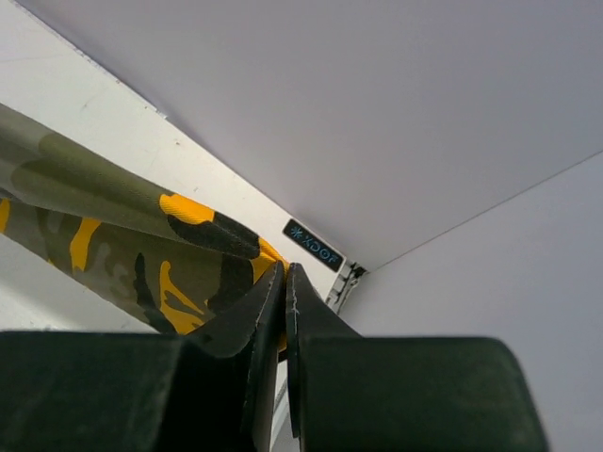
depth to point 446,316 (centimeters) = 36.9
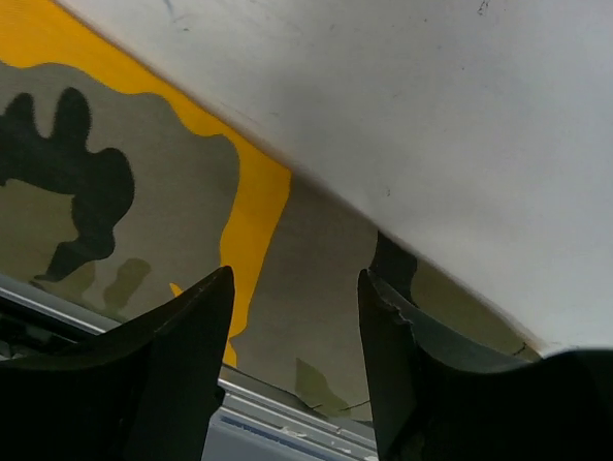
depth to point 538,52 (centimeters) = 11.0
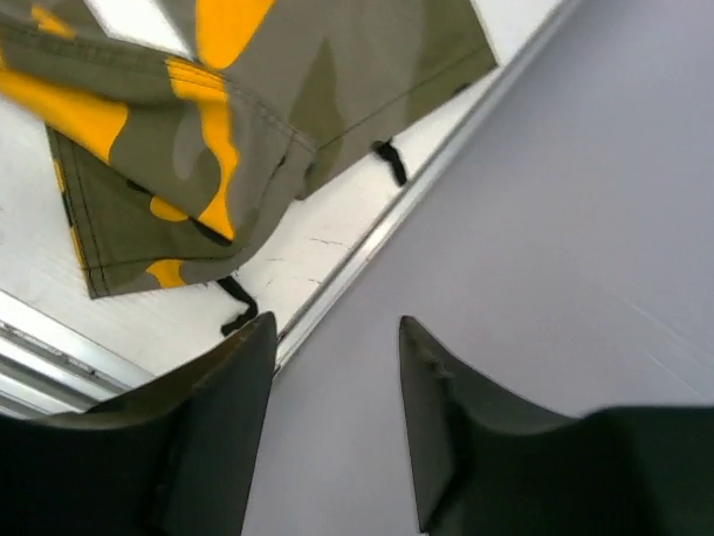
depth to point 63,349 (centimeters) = 28.2
